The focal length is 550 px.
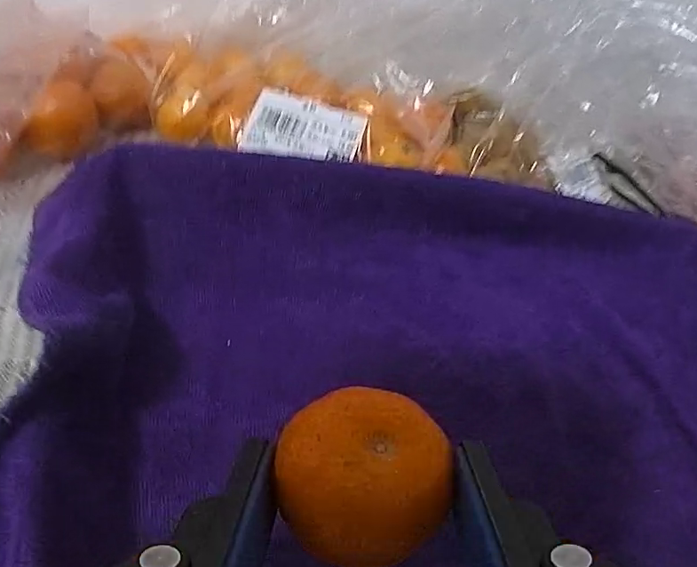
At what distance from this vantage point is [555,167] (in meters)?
0.283

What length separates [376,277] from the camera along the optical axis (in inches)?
9.07

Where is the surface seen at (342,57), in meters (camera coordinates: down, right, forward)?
(-0.126, -0.004, 0.287)

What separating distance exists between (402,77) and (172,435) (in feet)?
0.716

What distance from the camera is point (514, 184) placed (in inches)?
9.95

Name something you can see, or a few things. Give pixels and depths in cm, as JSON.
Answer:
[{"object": "purple towel", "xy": [373, 305], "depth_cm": 21.9}]

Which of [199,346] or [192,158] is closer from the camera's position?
[199,346]

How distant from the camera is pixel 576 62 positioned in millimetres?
314

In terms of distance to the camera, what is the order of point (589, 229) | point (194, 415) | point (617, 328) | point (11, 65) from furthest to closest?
point (589, 229) > point (617, 328) > point (11, 65) > point (194, 415)

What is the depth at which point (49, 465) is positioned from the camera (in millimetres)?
115

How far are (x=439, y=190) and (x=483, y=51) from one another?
0.123 m

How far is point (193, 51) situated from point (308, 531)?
0.261 m

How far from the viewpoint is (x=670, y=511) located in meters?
0.180

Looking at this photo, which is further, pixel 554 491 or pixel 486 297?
pixel 486 297

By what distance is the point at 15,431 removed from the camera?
0.373 feet

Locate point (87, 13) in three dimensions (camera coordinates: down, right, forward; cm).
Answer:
(-17.2, -16.5, 28.7)

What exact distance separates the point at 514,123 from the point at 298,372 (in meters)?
0.197

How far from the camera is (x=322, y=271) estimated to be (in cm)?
22.6
